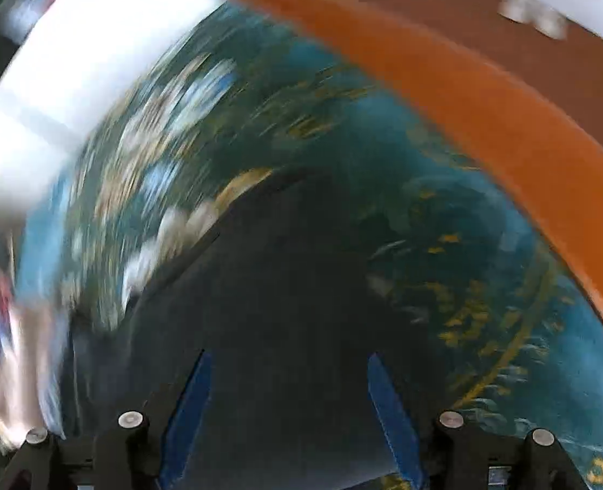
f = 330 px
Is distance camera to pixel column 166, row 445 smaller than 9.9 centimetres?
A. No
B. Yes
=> B.
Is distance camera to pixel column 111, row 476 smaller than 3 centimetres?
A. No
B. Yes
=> A.
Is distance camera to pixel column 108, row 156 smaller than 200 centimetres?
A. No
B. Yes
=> B.
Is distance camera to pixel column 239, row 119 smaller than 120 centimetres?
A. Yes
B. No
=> A.
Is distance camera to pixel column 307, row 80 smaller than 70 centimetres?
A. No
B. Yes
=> B.
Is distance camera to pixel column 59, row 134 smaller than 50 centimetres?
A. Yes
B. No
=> B.
